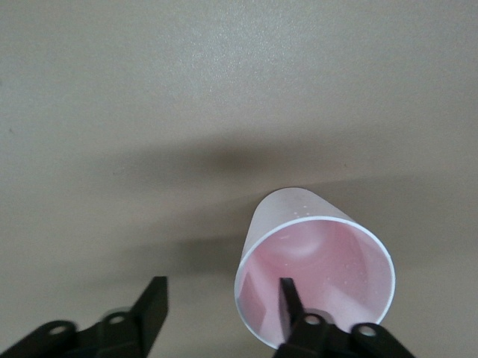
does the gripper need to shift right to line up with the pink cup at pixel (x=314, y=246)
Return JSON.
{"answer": true}
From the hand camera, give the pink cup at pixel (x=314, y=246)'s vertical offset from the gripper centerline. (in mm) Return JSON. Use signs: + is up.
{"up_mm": 12}
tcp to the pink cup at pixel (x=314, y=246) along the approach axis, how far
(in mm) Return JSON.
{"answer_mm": 46}
